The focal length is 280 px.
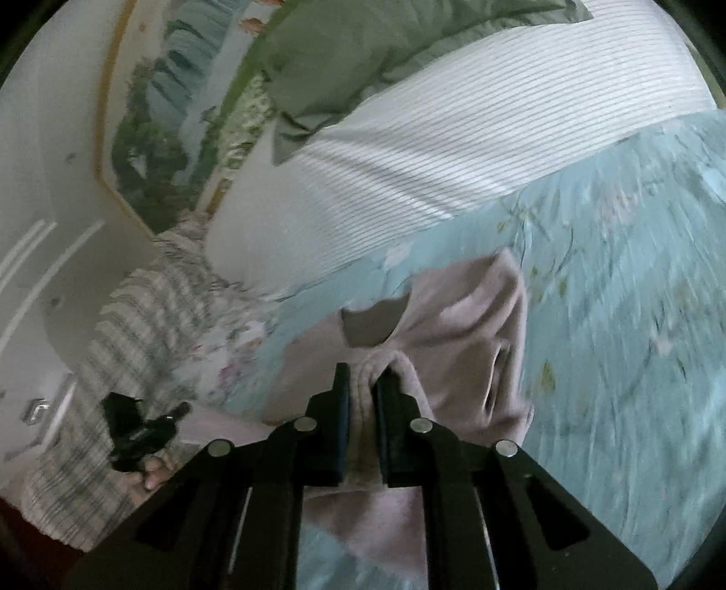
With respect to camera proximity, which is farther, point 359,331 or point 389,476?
point 359,331

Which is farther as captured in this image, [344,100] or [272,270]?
[272,270]

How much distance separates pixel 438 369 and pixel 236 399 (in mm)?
596

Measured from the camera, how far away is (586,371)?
0.161m

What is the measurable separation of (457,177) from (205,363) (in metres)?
0.796

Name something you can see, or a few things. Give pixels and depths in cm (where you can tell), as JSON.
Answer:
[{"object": "green cushion", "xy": [363, 50]}, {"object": "white striped pillow", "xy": [454, 150], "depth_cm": 38.3}]

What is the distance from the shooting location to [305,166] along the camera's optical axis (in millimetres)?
488

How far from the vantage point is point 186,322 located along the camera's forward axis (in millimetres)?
782

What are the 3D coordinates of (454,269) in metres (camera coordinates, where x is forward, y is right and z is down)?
(0.367, 0.126, -0.042)

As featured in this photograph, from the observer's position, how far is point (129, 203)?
116.7cm

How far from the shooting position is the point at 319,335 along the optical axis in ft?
1.761

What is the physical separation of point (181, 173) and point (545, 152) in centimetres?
121.2

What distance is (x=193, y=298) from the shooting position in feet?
2.686

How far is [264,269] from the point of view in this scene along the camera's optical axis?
75.1 cm

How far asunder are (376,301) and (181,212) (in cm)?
110.5

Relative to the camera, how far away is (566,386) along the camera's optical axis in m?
0.170

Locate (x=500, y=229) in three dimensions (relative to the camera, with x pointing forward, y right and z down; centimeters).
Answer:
(35.3, 19.4, -9.9)

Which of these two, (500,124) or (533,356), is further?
(500,124)
